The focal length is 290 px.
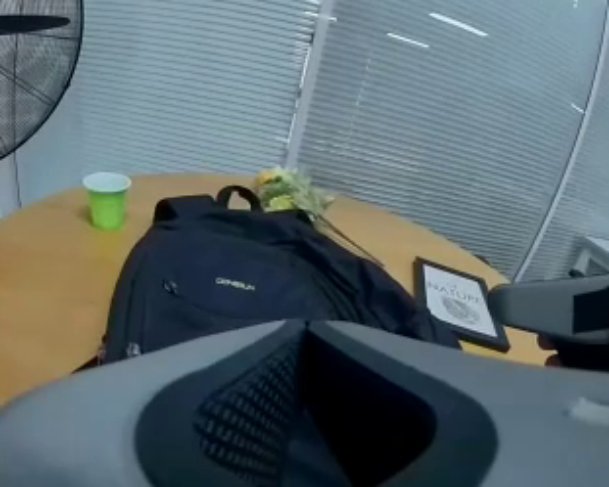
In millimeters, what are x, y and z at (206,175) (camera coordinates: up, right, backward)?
(170, -252, -718)

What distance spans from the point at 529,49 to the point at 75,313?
4.401 ft

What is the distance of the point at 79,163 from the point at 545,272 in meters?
2.036

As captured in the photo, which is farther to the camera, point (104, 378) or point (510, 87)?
point (510, 87)

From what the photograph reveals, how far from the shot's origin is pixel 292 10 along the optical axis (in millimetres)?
668

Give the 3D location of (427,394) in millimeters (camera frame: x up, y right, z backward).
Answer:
(-39, 30, -70)

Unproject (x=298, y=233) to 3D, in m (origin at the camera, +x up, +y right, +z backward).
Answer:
(0.014, -0.009, -0.448)

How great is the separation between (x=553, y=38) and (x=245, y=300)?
1.283 metres

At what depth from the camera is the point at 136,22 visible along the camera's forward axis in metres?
0.647

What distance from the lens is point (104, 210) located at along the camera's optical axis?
15.76 inches

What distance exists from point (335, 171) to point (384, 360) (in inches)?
34.64

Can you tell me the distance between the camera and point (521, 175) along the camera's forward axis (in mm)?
968

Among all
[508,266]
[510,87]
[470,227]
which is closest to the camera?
[510,87]

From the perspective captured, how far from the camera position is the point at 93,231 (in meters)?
0.404

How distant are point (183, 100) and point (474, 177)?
1022 millimetres

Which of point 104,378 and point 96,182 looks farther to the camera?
point 96,182

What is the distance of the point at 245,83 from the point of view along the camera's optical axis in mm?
768

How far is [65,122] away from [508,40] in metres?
1.538

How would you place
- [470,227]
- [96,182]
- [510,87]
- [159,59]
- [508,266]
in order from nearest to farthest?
[96,182]
[159,59]
[510,87]
[470,227]
[508,266]

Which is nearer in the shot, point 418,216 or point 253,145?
point 253,145

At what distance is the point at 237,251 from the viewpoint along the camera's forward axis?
372 mm

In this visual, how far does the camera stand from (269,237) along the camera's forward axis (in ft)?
1.425

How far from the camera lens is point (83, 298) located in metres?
0.302
